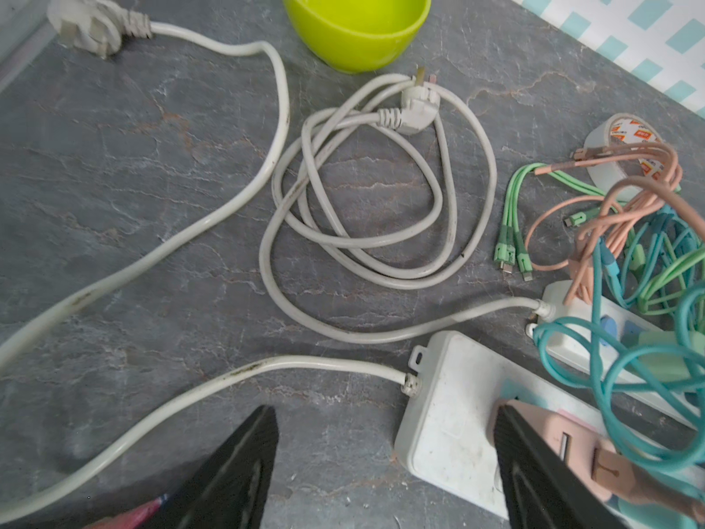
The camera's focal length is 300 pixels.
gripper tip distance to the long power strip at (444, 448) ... 9.0 cm
